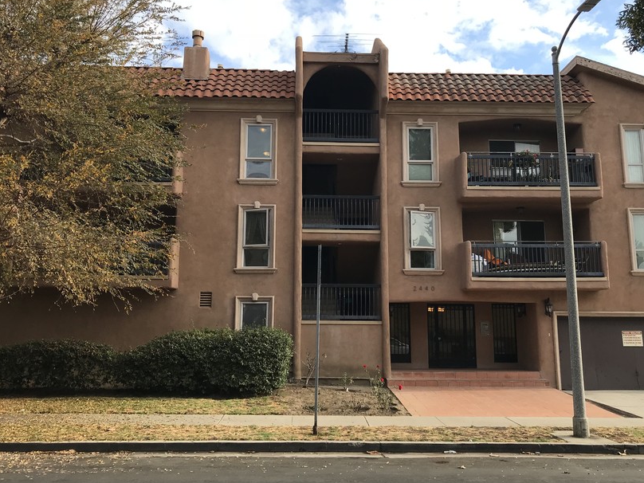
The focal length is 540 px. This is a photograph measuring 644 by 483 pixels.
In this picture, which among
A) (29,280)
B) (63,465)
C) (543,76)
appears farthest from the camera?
(543,76)

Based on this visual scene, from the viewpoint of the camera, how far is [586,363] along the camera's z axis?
53.0ft

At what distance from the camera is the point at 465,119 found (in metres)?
17.4

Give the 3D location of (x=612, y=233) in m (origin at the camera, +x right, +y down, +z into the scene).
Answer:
(9.08, -0.24, 16.72)

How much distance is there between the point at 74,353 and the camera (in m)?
14.1

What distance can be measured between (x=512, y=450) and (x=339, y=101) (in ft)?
46.2

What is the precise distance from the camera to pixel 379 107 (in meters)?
17.0

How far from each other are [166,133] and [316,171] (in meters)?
6.40

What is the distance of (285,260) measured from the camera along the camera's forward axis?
16.7 metres

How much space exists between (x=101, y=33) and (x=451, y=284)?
1160cm

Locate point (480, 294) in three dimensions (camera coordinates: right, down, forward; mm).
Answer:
(4830, 1611, 16516)

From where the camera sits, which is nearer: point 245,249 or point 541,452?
point 541,452

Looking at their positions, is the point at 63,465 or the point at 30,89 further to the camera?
the point at 30,89

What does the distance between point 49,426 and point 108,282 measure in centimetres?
467

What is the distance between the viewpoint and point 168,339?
14160 mm

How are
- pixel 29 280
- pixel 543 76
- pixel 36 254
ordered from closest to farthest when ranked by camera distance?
pixel 36 254 → pixel 29 280 → pixel 543 76

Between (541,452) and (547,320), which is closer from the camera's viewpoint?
(541,452)

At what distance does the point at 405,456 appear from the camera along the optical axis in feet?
29.4

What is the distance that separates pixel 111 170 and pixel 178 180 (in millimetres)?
3491

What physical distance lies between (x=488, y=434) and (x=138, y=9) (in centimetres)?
1186

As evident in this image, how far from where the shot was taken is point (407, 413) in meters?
12.2

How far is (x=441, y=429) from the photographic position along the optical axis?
1038cm

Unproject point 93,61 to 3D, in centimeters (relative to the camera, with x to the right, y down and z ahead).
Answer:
(-496, -392, 1190)
